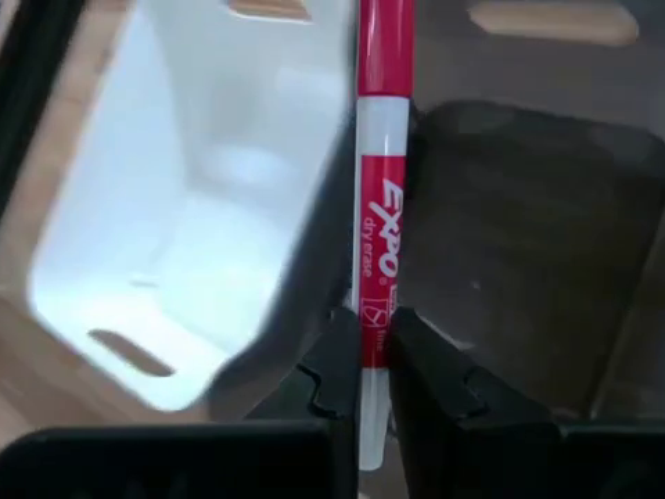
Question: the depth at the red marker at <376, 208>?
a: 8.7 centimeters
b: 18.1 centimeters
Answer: a: 8.7 centimeters

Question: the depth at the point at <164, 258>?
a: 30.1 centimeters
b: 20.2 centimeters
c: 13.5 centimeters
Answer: a: 30.1 centimeters

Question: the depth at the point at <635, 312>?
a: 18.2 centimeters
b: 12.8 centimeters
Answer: a: 18.2 centimeters

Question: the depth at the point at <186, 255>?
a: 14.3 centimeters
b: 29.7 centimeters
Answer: b: 29.7 centimeters

